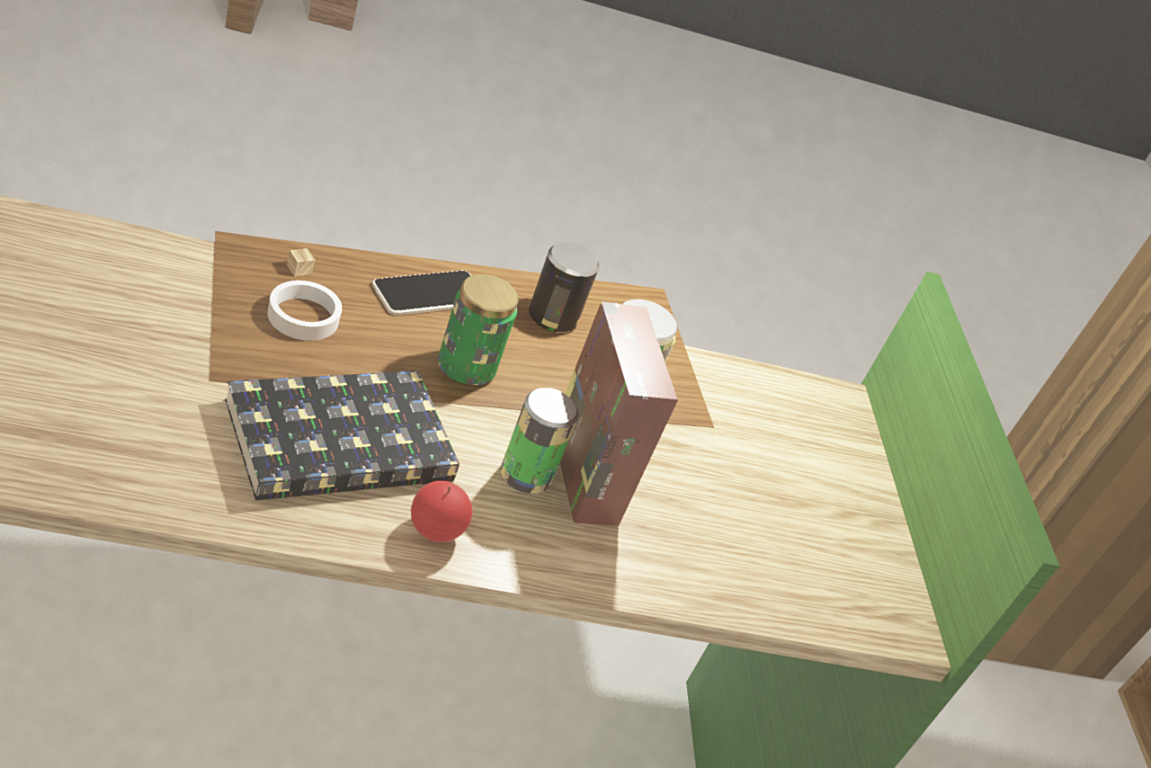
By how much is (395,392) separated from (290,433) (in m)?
0.154

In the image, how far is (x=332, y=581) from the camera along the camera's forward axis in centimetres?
237.0

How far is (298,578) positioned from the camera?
235.3cm

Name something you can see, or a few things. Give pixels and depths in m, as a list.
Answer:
- phone (420,291): 1.773 m
- book (338,433): 1.493 m

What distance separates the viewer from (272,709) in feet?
7.007

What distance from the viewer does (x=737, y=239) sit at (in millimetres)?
3719

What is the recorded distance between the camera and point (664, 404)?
1.428 metres

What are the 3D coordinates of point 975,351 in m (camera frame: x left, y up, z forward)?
(-1.139, 0.094, 3.647)

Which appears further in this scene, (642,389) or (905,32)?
(905,32)

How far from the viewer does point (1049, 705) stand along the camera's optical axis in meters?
2.680

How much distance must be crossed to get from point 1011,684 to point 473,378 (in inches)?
63.30

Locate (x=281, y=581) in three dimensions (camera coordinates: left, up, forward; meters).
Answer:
(0.538, -0.360, 2.336)

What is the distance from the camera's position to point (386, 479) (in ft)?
4.864

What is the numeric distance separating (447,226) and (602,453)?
1964 mm

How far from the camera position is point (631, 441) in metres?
1.460

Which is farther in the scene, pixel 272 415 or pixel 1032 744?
pixel 1032 744

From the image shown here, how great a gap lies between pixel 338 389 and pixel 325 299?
0.629 ft

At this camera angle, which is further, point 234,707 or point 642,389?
point 234,707
